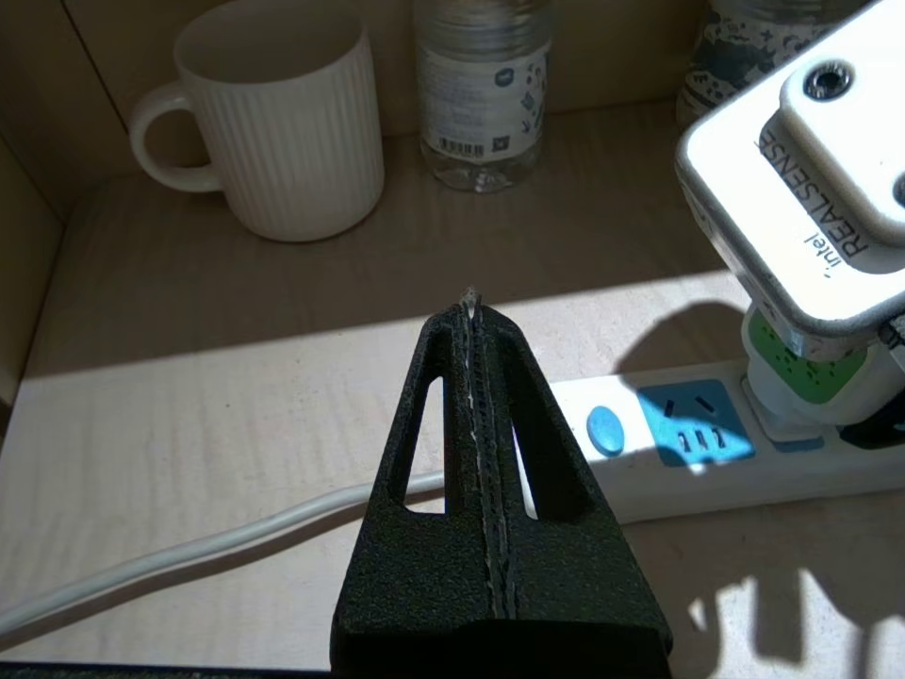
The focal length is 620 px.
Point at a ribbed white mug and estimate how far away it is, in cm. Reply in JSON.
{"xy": [282, 124], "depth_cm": 28.4}
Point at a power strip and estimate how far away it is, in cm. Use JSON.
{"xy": [696, 434], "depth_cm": 21.2}
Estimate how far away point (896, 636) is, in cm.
20.4
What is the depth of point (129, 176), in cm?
38.3
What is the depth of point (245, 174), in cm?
30.2
